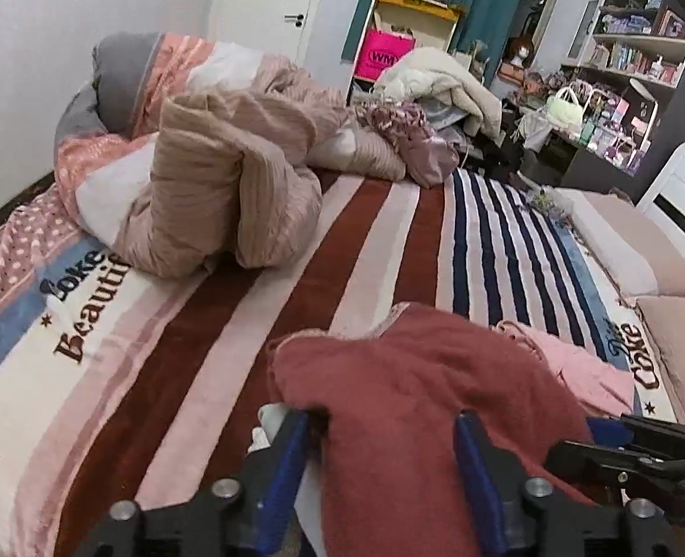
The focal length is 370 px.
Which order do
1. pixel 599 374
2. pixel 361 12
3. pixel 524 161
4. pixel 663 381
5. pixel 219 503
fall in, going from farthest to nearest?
pixel 361 12 > pixel 524 161 > pixel 663 381 > pixel 599 374 > pixel 219 503

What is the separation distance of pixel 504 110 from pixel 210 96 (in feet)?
8.195

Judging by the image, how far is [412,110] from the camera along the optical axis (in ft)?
2.957

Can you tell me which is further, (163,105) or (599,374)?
(599,374)

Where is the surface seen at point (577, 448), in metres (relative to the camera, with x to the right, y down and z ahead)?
(0.105, 0.075, 0.126)

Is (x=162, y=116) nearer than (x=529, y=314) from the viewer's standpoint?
Yes

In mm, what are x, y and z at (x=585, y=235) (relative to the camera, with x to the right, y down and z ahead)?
(827, -175, 1054)

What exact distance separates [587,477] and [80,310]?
1.889 feet

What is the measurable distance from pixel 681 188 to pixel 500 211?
2.989 ft

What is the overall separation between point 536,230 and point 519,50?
2277 millimetres

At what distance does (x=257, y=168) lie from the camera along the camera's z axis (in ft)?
1.333

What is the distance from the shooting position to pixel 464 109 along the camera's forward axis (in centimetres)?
162.2

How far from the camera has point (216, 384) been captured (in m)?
0.394

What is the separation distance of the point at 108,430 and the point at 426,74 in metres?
1.761

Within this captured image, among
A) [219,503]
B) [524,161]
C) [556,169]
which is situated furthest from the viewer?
[524,161]

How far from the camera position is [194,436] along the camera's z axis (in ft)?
1.105

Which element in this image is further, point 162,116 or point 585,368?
point 585,368

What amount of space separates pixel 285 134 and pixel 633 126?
1.988 meters

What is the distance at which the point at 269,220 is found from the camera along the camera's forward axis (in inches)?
18.98

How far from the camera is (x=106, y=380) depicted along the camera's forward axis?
0.357 meters

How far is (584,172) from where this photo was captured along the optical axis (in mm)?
1293

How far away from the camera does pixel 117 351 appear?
1.282ft

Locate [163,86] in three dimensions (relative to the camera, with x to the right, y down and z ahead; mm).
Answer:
(-430, -461, 702)
